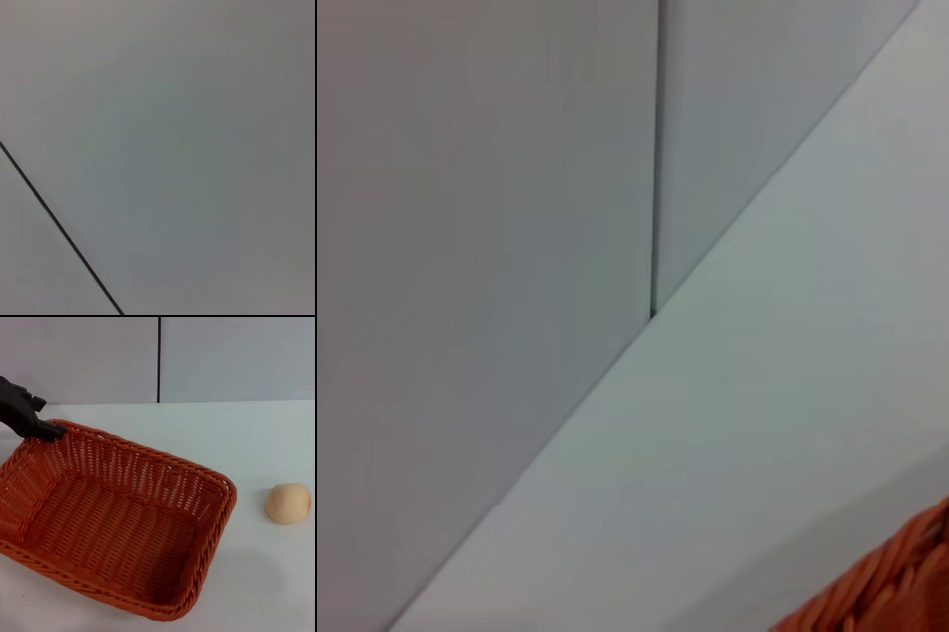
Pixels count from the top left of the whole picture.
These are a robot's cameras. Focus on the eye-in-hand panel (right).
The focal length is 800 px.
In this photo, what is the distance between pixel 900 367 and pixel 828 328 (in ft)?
0.122

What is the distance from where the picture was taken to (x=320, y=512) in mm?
227

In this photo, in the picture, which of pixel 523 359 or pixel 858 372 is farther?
pixel 858 372

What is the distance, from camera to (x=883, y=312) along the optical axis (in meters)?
0.397

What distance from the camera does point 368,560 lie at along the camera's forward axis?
26.3cm

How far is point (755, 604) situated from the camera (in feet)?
1.014

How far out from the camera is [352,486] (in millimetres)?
234

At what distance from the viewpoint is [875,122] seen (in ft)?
1.595

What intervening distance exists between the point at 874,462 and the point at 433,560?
0.609ft

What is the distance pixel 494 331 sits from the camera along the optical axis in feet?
0.858

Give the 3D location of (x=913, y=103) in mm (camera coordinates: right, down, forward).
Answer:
(168, -128, 496)

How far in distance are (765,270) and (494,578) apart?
203mm

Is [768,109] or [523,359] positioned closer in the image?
[523,359]

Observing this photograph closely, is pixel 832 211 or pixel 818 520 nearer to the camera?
pixel 818 520

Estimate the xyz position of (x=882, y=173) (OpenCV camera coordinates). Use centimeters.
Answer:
(13.9, -8.0, 45.8)

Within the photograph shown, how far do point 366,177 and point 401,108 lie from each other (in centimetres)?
1.8

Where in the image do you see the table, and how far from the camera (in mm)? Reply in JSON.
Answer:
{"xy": [816, 383], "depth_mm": 372}

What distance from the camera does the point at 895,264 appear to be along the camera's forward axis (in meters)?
0.416
